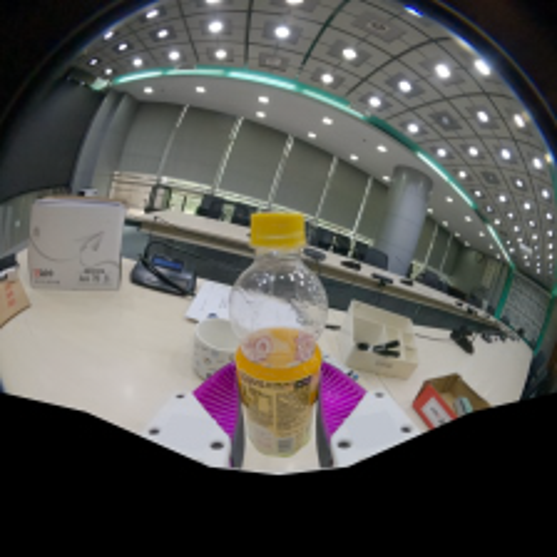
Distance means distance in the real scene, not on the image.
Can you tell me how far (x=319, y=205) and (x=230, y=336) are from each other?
570.6 centimetres

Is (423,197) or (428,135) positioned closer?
(428,135)

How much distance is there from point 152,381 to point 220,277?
1.642 metres

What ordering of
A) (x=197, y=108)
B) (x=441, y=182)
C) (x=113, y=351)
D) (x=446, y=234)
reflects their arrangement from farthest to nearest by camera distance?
(x=446, y=234), (x=197, y=108), (x=441, y=182), (x=113, y=351)

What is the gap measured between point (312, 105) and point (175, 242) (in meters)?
3.154

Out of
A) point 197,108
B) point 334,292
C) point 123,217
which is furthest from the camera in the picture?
point 197,108

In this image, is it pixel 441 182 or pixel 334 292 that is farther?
pixel 441 182

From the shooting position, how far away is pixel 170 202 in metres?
4.336

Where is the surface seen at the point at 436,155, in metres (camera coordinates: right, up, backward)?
(2.789, 2.167, -2.554)

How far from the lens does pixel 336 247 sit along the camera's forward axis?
19.420 feet

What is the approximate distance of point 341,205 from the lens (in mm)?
5752

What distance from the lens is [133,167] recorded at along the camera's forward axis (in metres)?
3.728

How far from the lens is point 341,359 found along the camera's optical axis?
0.506 metres

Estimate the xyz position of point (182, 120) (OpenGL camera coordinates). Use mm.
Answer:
(-2246, 3680, -3672)

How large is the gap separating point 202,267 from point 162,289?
1.313 metres

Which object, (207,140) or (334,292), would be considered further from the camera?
(207,140)

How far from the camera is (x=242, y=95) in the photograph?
287.7 centimetres

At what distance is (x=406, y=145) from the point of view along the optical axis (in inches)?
112.16

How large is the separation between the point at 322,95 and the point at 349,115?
569 millimetres

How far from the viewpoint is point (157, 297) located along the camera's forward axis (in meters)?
0.512

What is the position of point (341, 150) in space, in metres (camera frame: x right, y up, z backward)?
(1.554, 3.139, -4.527)

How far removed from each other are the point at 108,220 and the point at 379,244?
4.724 meters

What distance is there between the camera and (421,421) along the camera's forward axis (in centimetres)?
31.2
